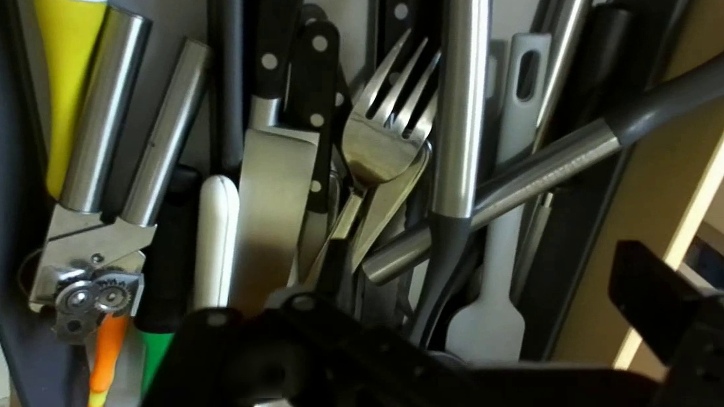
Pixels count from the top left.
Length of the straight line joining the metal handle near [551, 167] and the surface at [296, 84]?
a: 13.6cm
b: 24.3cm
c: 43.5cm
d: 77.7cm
a
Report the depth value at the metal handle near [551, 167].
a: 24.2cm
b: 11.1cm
a
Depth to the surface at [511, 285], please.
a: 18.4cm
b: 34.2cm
b
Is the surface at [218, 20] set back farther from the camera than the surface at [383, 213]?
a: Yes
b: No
b
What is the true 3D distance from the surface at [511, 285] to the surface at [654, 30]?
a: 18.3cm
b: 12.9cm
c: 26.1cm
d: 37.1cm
a
